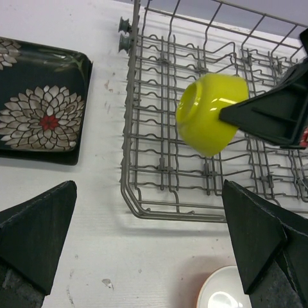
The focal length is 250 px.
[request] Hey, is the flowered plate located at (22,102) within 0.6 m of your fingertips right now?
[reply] yep
